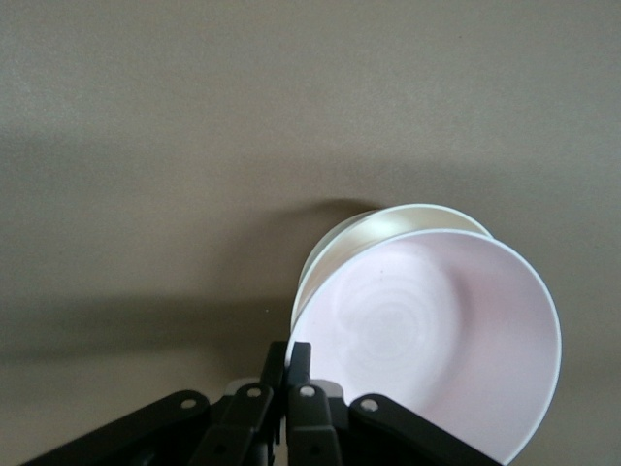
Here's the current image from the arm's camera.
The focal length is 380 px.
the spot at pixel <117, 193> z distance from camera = 18.7 centimetres
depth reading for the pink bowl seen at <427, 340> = 21.0 centimetres
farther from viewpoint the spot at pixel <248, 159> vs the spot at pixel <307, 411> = the spot at pixel <248, 159>
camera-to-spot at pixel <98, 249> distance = 19.1 centimetres
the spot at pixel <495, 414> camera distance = 18.3 centimetres
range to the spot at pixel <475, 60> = 21.1 centimetres
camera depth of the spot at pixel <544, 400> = 17.0 centimetres
